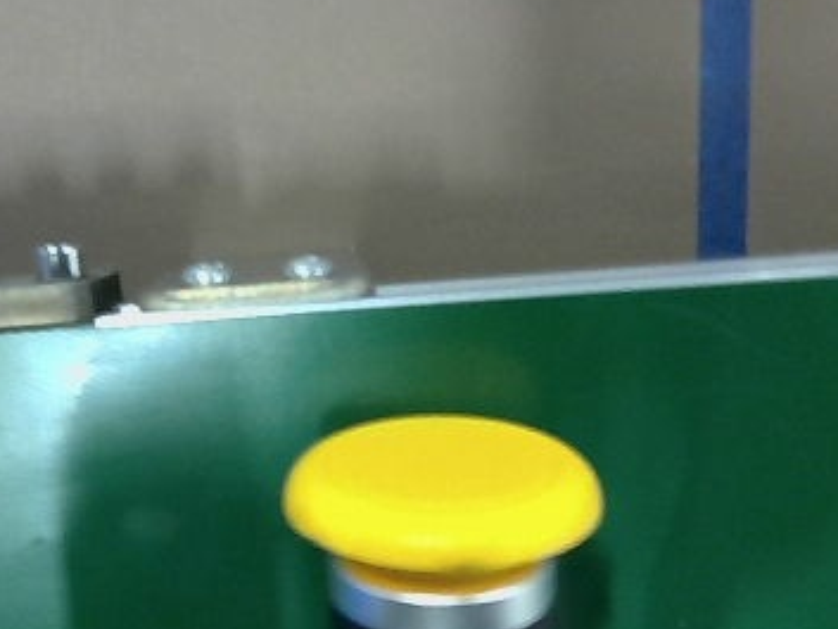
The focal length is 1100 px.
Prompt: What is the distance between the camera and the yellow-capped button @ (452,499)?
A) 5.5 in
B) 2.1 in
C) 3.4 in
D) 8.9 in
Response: A) 5.5 in

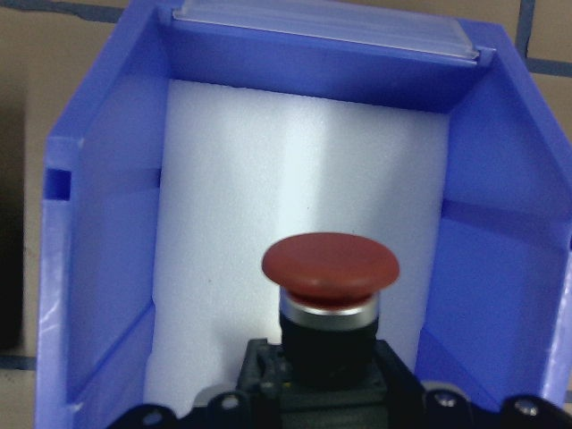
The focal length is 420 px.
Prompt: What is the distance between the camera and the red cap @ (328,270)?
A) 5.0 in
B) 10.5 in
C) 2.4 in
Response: A) 5.0 in

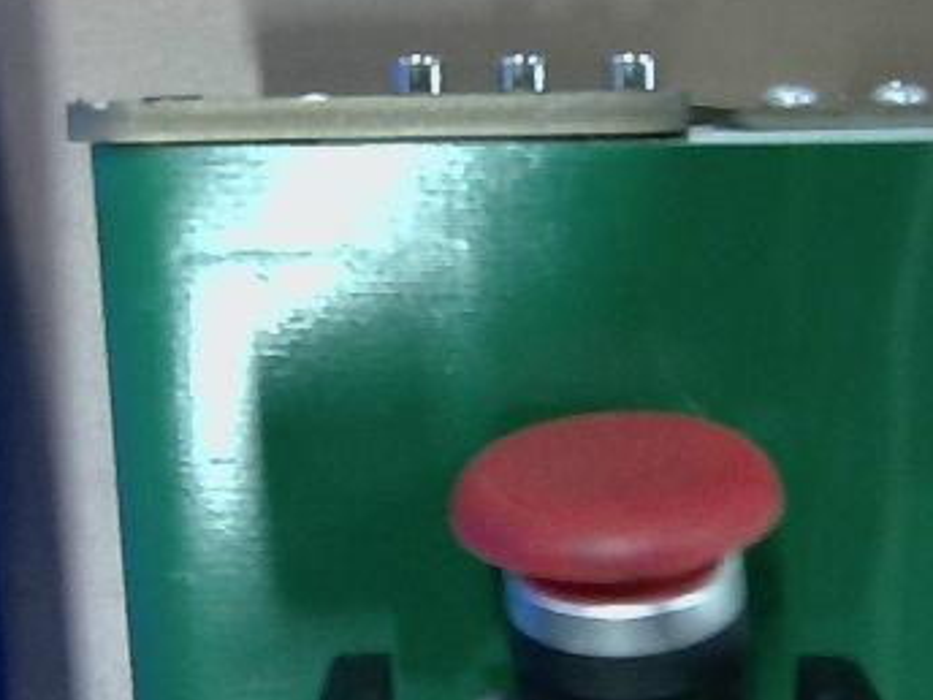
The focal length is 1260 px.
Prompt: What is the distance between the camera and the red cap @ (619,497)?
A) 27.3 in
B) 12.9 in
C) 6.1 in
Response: C) 6.1 in

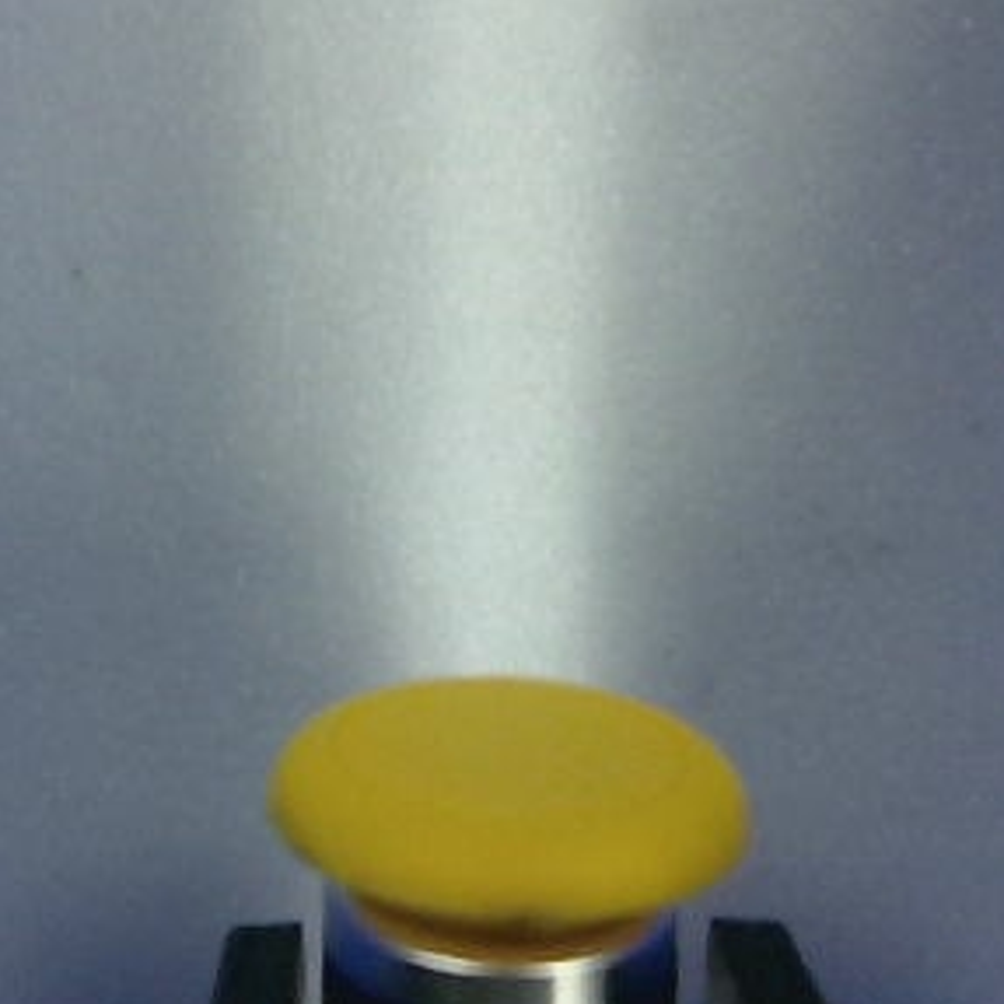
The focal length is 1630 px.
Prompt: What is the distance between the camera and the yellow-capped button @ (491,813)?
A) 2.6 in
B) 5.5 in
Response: B) 5.5 in

